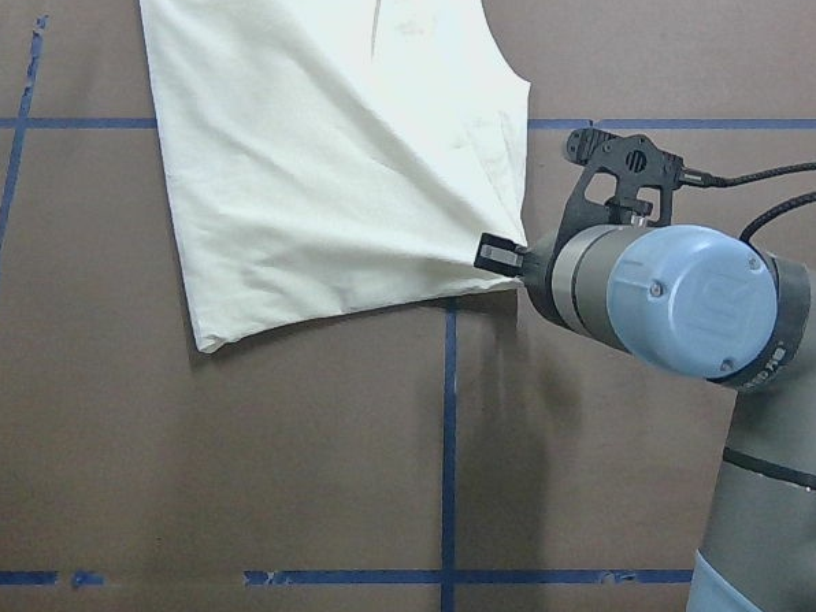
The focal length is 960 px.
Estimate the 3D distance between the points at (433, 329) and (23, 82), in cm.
45.8
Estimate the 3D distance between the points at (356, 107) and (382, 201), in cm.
9.5
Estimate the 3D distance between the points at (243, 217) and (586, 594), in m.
0.424
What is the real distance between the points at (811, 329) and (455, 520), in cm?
36.7
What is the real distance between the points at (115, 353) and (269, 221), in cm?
17.2
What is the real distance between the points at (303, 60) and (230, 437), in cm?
35.1
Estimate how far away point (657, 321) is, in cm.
48.0
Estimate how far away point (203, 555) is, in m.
0.760
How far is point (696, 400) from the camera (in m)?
0.812
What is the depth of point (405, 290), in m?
0.825
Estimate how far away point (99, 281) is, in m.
0.839
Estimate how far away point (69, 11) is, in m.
0.935
